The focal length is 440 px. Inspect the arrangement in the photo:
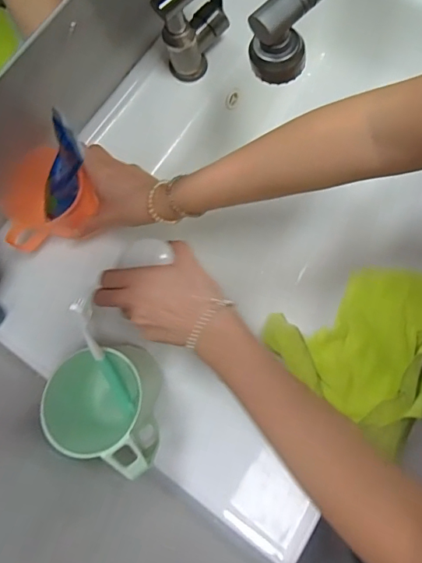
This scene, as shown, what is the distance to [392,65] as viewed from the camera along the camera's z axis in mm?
593

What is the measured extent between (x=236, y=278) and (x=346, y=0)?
443 mm

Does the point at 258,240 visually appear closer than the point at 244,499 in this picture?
No

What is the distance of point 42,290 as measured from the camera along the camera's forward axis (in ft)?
1.83

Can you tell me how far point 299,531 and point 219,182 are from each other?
0.36m

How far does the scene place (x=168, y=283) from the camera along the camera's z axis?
419 millimetres

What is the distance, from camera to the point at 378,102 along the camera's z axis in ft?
0.92

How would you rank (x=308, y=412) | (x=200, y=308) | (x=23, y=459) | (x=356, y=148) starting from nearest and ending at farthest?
(x=356, y=148)
(x=308, y=412)
(x=200, y=308)
(x=23, y=459)

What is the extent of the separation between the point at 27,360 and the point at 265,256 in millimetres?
317

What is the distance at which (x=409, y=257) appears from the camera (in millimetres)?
600

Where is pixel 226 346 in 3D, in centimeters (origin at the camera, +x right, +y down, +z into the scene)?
(1.6, 4.8, 38.5)

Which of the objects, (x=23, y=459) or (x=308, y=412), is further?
(x=23, y=459)

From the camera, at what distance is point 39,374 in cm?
55.0

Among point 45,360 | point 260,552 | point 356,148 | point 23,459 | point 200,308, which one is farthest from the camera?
point 45,360

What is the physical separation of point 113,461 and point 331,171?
1.003ft

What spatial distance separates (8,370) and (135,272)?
198 millimetres

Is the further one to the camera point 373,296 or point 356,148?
point 373,296

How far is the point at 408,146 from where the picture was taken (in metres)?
0.28

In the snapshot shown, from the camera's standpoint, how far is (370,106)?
285 mm

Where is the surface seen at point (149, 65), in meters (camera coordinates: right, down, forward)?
(-0.084, -0.289, 0.554)

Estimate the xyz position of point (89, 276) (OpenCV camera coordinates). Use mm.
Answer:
(-138, -13, 547)

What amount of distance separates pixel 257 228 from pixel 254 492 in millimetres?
313

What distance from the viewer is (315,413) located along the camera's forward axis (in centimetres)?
36.3
